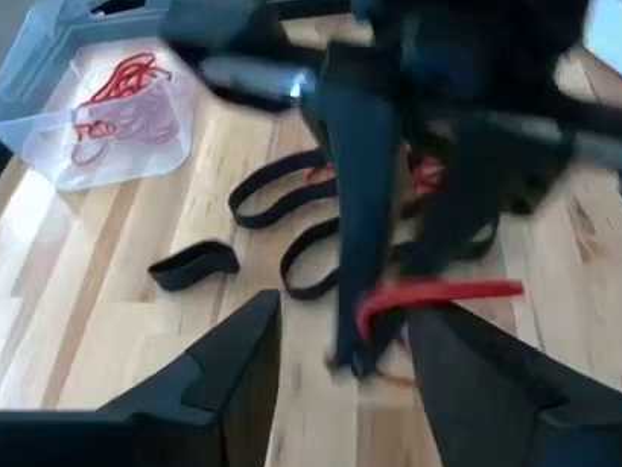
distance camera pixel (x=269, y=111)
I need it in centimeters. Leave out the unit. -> 20.3
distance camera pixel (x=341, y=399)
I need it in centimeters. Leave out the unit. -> 26.6
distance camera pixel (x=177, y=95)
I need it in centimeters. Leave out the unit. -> 37.3
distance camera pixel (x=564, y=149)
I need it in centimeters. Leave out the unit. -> 12.0
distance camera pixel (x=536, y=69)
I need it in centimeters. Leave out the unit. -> 13.1
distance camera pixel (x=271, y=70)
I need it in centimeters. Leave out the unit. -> 15.9
